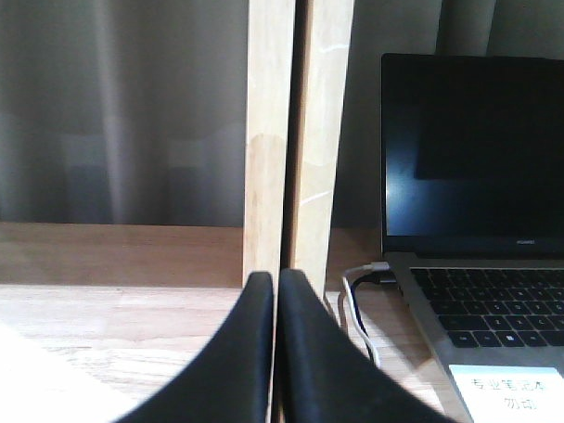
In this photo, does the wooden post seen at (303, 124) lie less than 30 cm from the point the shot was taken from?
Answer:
Yes
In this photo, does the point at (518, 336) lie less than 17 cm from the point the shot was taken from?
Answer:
No
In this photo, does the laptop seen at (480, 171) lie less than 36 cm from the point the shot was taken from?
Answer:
No
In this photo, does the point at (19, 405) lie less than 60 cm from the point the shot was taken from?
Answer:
Yes
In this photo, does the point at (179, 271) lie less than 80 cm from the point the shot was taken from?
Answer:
Yes
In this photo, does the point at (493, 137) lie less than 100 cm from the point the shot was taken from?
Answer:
Yes
